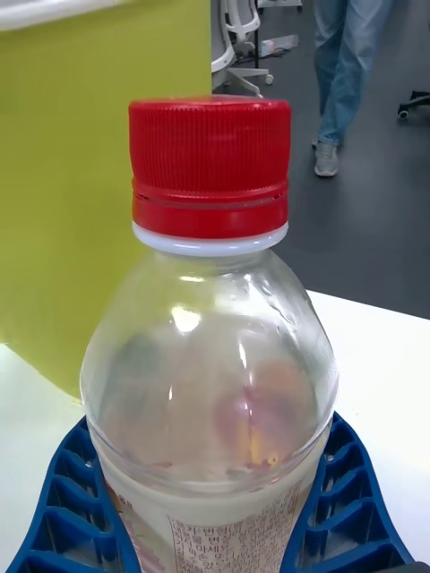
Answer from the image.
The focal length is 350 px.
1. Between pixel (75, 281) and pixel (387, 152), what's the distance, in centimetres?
Around 214 centimetres, point to point.
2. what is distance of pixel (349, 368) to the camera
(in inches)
It's roughly 10 inches from the lens.
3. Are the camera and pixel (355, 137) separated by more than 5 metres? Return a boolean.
False
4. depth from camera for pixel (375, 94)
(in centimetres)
About 243 centimetres from the camera.
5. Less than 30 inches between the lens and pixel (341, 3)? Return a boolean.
False
